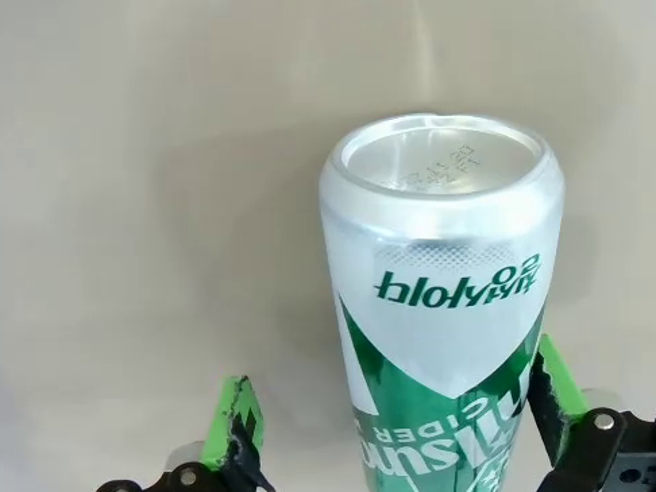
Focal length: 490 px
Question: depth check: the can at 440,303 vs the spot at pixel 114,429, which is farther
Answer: The spot at pixel 114,429

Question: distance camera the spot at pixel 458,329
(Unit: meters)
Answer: 0.101 m

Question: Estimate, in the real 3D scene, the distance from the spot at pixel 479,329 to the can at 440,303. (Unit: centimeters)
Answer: 1.2 cm

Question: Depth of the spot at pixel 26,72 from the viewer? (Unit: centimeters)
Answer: 10.5 cm

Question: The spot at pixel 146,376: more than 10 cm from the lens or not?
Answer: Yes

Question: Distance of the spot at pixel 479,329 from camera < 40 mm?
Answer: No

